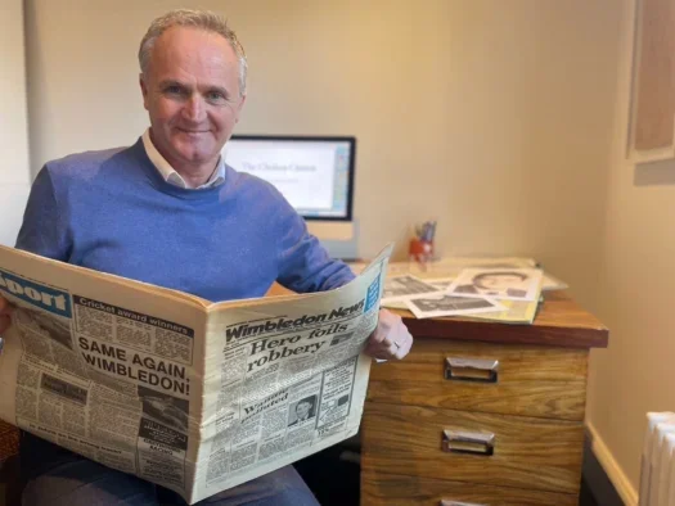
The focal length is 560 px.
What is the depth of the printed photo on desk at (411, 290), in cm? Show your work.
Opposite edges: (381, 299), (441, 289)
Physical size ≈ 14.5 cm
Apparent size = √((441 − 381)² + (299 − 289)²) = 61 px
Distance from the camera = focal length × physical size ÷ apparent size = 560 × 14.5 ÷ 61 = 133.1 cm
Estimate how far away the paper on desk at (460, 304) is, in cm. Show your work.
Opposite edges: (407, 308), (495, 301)
Physical size ≈ 18.8 cm
Apparent size = √((495 − 407)² + (308 − 301)²) = 88 px
Distance from the camera = focal length × physical size ÷ apparent size = 560 × 18.8 ÷ 88 = 119.6 cm
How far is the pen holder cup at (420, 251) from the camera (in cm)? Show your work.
Opposite edges: (408, 249), (433, 249)
Physical size ≈ 7.5 cm
Apparent size = 433 − 408 = 25 px
Distance from the camera = focal length × physical size ÷ apparent size = 560 × 7.5 ÷ 25 = 168.0 cm
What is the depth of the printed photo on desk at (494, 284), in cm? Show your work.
Opposite edges: (448, 285), (541, 285)
Physical size ≈ 22.7 cm
Apparent size = 541 − 448 = 93 px
Distance from the camera = focal length × physical size ÷ apparent size = 560 × 22.7 ÷ 93 = 136.7 cm
